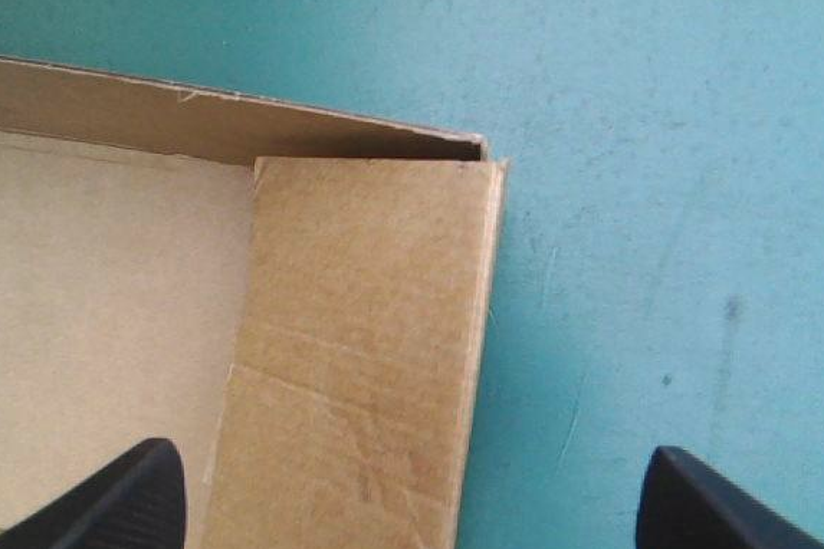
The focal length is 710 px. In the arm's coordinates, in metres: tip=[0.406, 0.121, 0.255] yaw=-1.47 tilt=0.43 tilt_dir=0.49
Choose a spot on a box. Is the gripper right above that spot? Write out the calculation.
Box: pixel (95, 266)
Spot straight below the gripper: (449, 438)
Error right in the image ≈ -0.168 m
Error up in the image ≈ 0.052 m
Image right, in the arm's axes = (cos(yaw), sin(yaw)) = (cos(-1.47), sin(-1.47)) = (0.101, -0.995)
Image up, in the arm's axes = (-sin(yaw), cos(yaw)) = (0.995, 0.101)
Move = error right × image right + error up × image up = -0.168 × (0.101, -0.995) + 0.052 × (0.995, 0.101) = (0.035, 0.172) m
New position = tip + move = (0.406, 0.121) + (0.035, 0.172) = (0.441, 0.293) m
Length of the move = √(0.035² + 0.172²) = 0.176 m
Lined up (within 0.02 m)? 0.176 ≥ 0.02, so no
